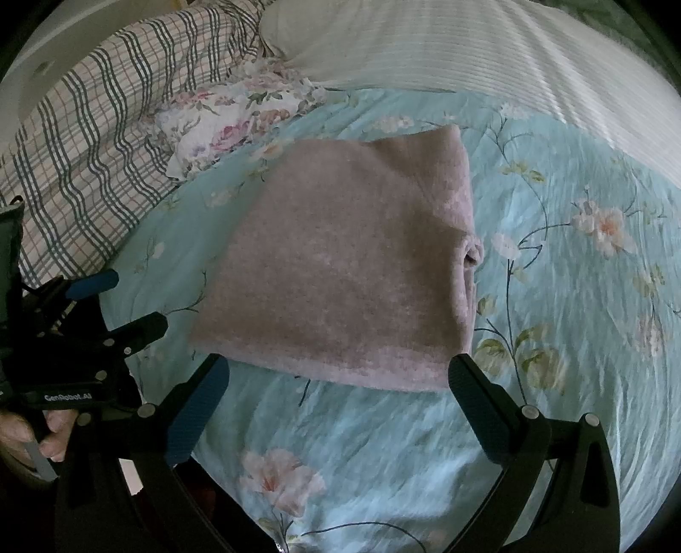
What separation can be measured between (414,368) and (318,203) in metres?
0.167

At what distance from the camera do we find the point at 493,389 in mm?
76

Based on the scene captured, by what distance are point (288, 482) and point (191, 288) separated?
0.230m

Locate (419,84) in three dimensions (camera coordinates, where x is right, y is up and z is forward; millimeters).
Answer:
(181, 431, 433)

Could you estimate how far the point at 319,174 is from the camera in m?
0.268

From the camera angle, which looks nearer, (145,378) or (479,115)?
(145,378)

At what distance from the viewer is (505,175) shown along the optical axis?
27.8cm

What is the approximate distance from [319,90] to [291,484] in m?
0.757

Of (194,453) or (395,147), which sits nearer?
(194,453)

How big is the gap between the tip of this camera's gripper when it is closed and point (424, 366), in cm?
5.1

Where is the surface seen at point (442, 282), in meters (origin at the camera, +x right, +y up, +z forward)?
(0.066, -0.001, 0.157)

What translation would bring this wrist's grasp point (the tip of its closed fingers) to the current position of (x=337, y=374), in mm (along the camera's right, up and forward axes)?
(-1, -23, 29)

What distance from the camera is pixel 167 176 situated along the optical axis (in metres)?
0.467

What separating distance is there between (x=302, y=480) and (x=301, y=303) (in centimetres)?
12.7

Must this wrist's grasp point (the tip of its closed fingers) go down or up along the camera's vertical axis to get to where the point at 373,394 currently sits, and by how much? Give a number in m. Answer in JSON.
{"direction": "down", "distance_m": 0.041}

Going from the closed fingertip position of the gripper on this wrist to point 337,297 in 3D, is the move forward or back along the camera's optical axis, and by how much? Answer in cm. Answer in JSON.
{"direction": "forward", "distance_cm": 5.2}

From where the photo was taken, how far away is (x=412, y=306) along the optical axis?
0.164 meters

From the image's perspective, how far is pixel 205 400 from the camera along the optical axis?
0.267 ft

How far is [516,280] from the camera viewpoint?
194 millimetres

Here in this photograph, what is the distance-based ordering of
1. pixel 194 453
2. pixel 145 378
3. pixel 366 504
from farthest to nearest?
pixel 145 378 > pixel 194 453 > pixel 366 504

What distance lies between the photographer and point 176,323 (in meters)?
0.240

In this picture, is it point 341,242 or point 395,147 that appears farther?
point 395,147

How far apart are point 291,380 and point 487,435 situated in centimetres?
14.4

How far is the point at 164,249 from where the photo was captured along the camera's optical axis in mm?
343

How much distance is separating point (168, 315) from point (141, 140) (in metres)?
0.463

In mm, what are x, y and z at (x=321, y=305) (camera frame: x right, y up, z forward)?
(-10, -17, 181)

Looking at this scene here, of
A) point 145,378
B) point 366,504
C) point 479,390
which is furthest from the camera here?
point 145,378
